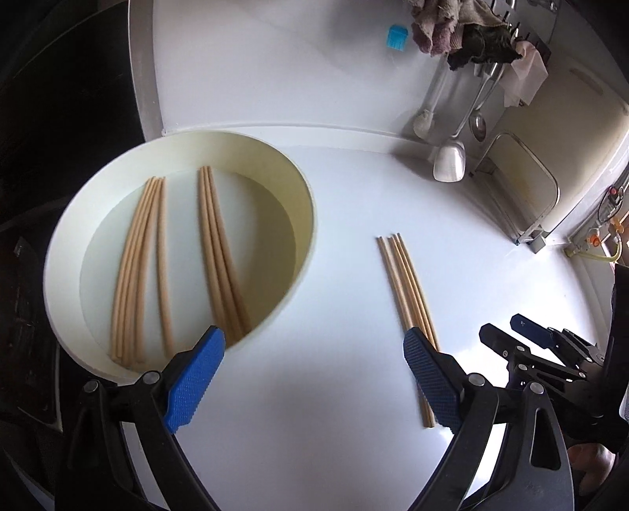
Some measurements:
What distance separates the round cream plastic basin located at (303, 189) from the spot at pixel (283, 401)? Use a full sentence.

Measured point to point, the round cream plastic basin located at (303, 189) and the spot at pixel (283, 401) are 19.5 centimetres apart.

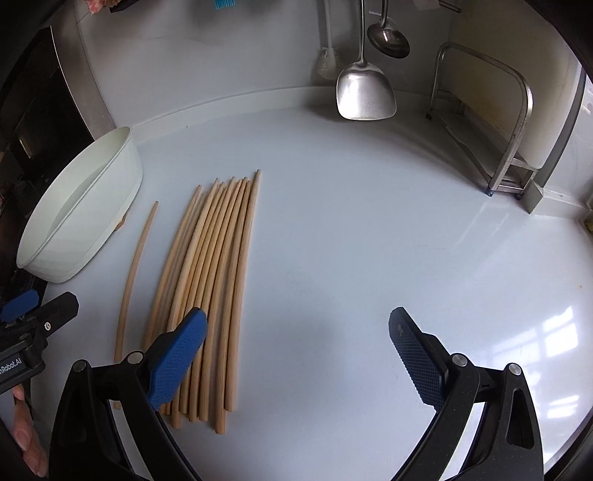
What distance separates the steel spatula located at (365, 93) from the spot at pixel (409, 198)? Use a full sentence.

Measured point to point, the steel spatula located at (365, 93) and the spot at pixel (409, 198) are 18.2 centimetres apart.

